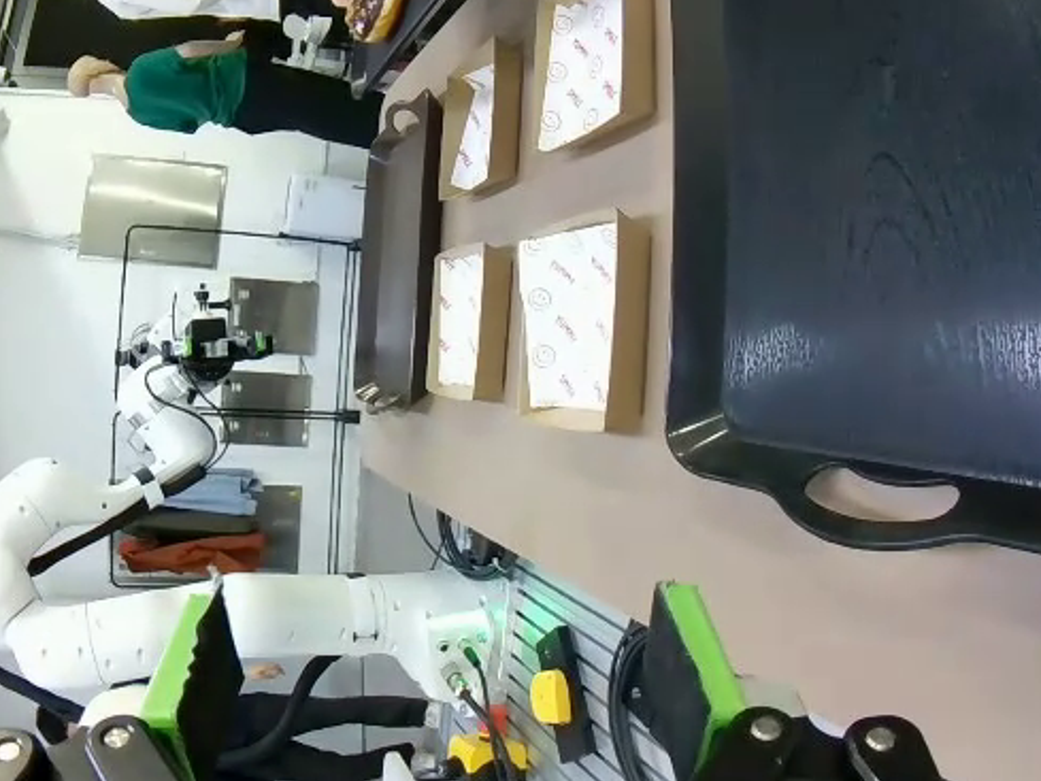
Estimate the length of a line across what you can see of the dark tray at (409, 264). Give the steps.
Physical size: about 41.5 cm
Edge pixels: (390, 406), (410, 102)
Apparent size = sqrt((410 - 390)^2 + (406 - 102)^2) = 305 px
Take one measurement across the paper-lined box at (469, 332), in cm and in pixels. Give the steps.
Physical size: about 14.5 cm
Edge pixels: (465, 399), (475, 246)
Apparent size = sqrt((475 - 465)^2 + (399 - 246)^2) = 153 px
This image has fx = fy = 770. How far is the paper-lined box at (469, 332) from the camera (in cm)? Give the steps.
Distance = focal length * physical size / apparent size = 770 * 14.5 / 153 = 73.0 cm
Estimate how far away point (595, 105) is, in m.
0.514
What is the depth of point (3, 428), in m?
3.735
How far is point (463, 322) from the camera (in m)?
0.747
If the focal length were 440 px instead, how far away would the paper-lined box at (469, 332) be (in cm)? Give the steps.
Distance = focal length * physical size / apparent size = 440 * 14.5 / 153 = 41.7 cm
